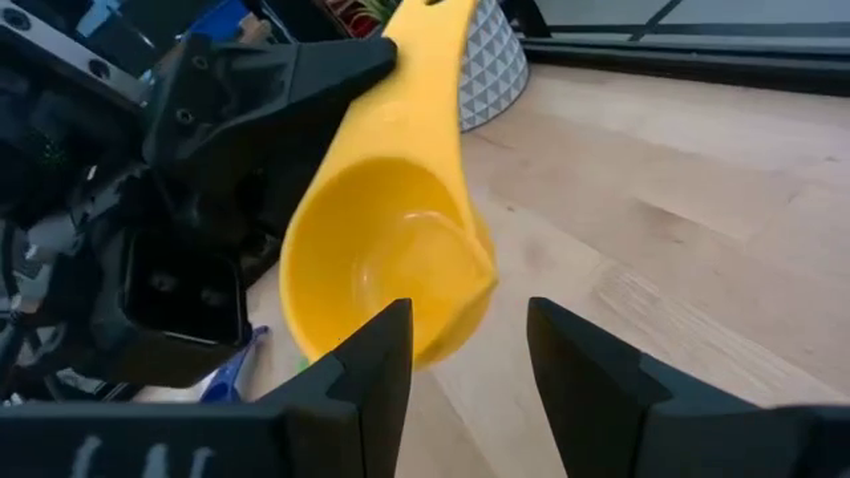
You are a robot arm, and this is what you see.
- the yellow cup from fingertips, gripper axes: left: 2 cm, up: 1 cm, forward: 3 cm
